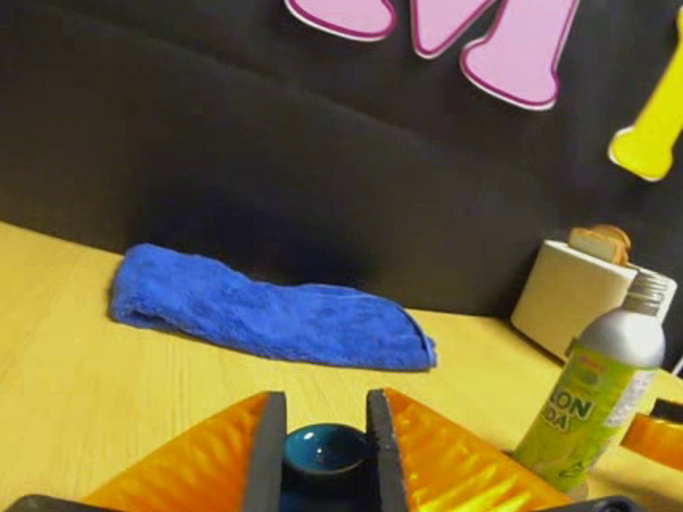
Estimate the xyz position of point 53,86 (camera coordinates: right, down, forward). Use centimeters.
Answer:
(-29.4, -18.3, 42.8)

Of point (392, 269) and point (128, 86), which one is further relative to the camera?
point (392, 269)

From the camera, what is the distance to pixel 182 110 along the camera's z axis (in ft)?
1.563

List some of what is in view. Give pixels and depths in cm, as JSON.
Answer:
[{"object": "bottle", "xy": [602, 377], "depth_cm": 27.9}, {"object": "teacup", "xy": [328, 496], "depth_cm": 11.6}]

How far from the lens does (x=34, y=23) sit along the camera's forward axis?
385mm

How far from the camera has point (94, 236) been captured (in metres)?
0.537

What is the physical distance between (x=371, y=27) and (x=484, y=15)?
13.8 cm

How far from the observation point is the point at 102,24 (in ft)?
1.331

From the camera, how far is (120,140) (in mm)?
479

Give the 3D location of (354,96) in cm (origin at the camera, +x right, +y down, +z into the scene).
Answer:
(1.4, -19.0, 51.0)

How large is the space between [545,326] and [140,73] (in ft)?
2.081

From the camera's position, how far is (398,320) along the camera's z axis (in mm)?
573

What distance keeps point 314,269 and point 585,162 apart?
0.395m

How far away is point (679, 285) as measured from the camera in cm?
76.6

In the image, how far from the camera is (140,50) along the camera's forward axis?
16.94 inches

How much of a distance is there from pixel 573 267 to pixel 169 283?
0.512m

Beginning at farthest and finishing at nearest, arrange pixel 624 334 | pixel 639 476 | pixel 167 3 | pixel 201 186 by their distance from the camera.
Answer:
pixel 201 186, pixel 167 3, pixel 639 476, pixel 624 334

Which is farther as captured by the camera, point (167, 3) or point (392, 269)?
point (392, 269)
